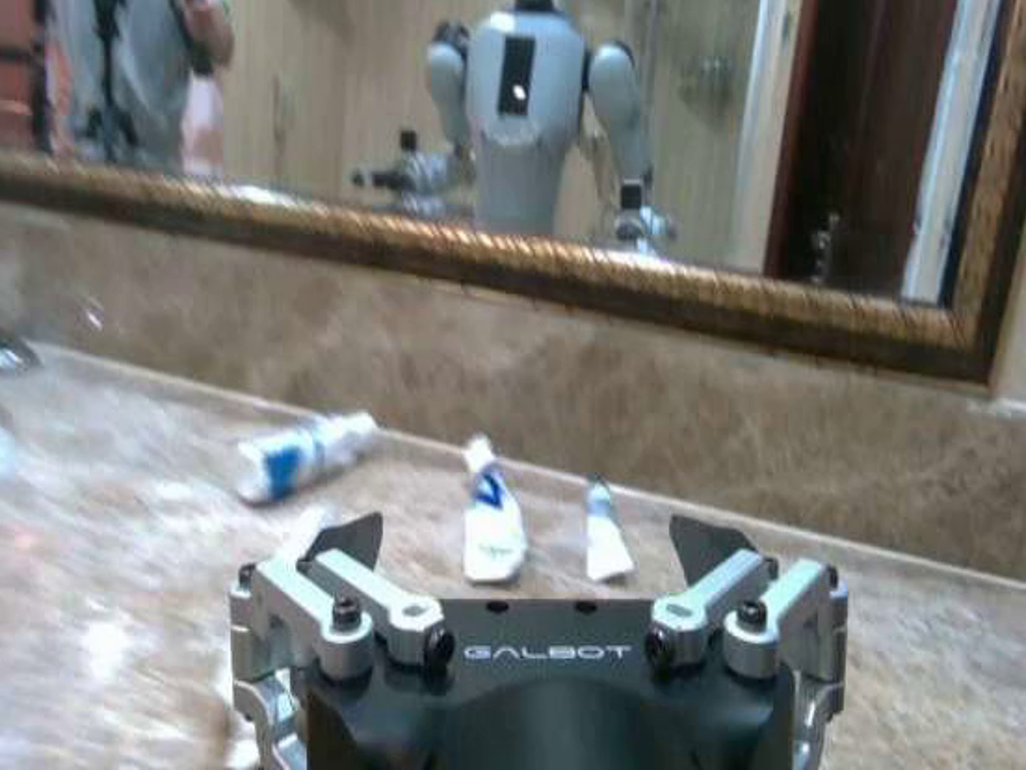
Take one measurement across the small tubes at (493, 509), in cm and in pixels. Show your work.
Real size ≈ 4.8 cm
Edge pixels: (465, 509), (521, 509)
Size in the image = 521 - 465 = 56 px
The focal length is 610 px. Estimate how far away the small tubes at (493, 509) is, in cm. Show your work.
Distance = focal length × real size / size in the image = 610 × 4.8 / 56 = 52.3 cm
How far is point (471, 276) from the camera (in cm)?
61.7
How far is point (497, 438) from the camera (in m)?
0.64
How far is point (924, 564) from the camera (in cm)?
56.4
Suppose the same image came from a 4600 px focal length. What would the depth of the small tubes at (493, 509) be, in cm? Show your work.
Distance = focal length × real size / size in the image = 4600 × 4.8 / 56 = 394.3 cm
